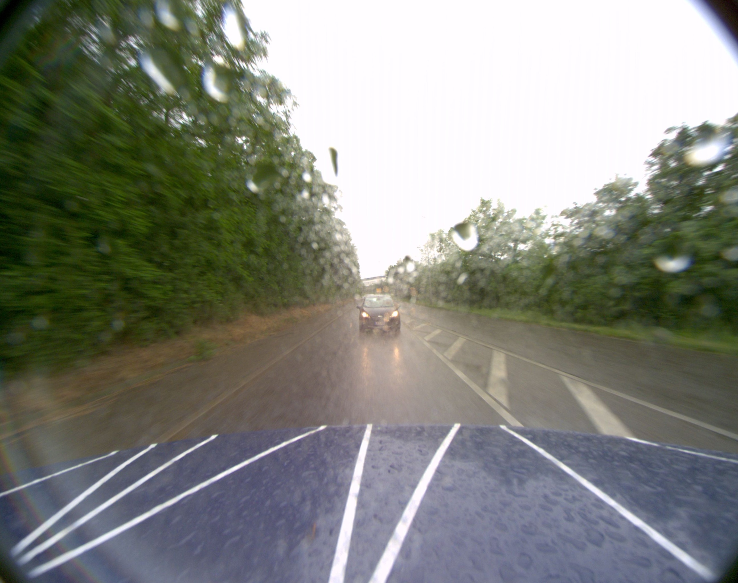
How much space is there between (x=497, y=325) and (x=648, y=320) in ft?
15.9

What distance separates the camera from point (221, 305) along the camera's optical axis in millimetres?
8908

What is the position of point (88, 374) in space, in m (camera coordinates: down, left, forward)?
(1.46, 5.13, 4.72)

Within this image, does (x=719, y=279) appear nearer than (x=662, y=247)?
Yes

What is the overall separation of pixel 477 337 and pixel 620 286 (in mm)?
5126

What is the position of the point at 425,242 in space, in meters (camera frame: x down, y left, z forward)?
(-6.45, -6.77, 32.05)

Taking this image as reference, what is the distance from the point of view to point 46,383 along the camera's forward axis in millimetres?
4145

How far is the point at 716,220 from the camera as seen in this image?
884 cm

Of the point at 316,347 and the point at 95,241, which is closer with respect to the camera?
the point at 95,241

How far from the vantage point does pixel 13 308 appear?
12.3 ft

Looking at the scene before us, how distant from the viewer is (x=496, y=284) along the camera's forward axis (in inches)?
787

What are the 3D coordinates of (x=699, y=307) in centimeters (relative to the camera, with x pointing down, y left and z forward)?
(46, -1128, 889)

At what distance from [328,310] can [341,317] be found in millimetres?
7441

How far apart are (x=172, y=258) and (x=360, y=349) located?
5467 mm

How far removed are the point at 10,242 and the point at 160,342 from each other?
295cm

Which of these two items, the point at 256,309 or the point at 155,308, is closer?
the point at 155,308

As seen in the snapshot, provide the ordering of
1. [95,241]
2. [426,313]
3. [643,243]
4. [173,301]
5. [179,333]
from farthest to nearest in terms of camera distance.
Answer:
[426,313] → [643,243] → [179,333] → [173,301] → [95,241]

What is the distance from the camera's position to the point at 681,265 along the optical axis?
783 centimetres

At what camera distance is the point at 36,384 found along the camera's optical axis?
13.1ft

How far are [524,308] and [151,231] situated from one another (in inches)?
674

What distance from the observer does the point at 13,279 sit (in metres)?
3.62

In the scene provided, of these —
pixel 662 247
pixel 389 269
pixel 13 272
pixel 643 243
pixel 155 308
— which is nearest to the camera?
pixel 13 272

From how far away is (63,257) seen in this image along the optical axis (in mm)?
4169
